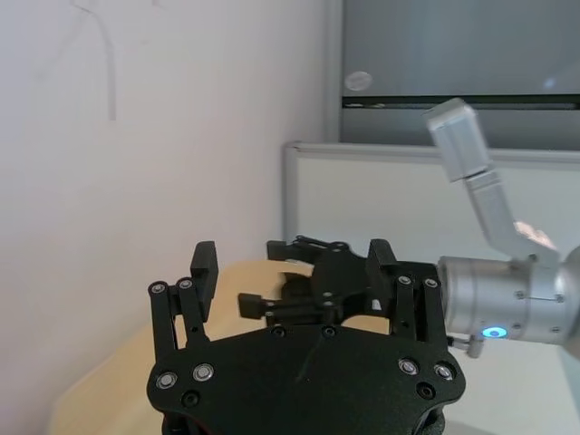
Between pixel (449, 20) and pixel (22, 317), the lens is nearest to pixel (22, 317).
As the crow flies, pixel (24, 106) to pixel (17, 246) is 12.9cm.
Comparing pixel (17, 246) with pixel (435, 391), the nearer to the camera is pixel (435, 391).
